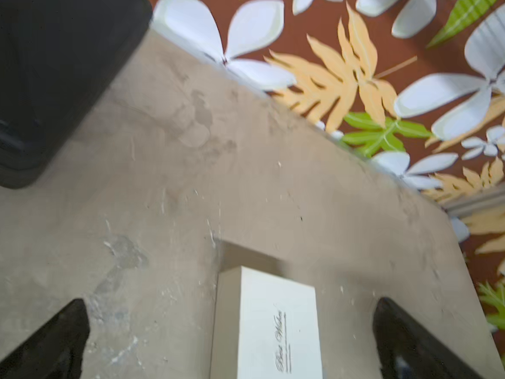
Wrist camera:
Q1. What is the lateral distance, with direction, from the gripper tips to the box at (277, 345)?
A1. 3.3 cm right

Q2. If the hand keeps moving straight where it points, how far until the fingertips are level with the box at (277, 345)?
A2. 7.9 cm

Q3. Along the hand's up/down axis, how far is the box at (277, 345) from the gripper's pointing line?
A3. 14.6 cm down

